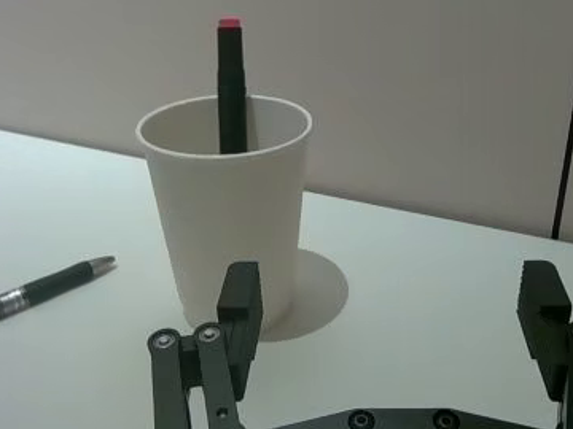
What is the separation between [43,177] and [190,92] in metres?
0.14

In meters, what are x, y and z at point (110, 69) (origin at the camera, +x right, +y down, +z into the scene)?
(-0.149, -0.124, 0.538)

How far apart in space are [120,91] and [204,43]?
103mm

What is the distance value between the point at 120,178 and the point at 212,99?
199mm

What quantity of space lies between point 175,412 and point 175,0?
0.40 meters

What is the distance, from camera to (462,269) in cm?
39.5

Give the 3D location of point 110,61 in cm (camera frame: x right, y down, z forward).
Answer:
(-14.8, -13.0, 53.3)

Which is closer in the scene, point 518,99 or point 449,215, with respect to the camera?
point 518,99

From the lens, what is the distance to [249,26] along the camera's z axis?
0.46 meters

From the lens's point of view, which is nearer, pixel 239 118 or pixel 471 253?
pixel 239 118

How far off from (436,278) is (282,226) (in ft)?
0.40

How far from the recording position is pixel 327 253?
1.366 feet

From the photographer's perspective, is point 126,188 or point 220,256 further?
point 126,188

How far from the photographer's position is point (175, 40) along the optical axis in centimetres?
49.4

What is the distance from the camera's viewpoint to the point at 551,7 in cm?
35.6

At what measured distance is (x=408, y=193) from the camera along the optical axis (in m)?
0.46

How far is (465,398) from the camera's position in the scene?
30.3cm

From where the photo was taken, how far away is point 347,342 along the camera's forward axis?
34.1 cm

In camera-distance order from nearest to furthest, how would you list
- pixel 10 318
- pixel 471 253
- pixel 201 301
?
pixel 201 301
pixel 10 318
pixel 471 253

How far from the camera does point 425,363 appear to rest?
12.75 inches

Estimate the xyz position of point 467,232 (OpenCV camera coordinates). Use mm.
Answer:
(126, 13, 431)

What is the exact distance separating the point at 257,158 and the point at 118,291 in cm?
15.2

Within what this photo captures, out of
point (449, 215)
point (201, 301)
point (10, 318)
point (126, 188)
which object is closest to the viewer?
point (201, 301)
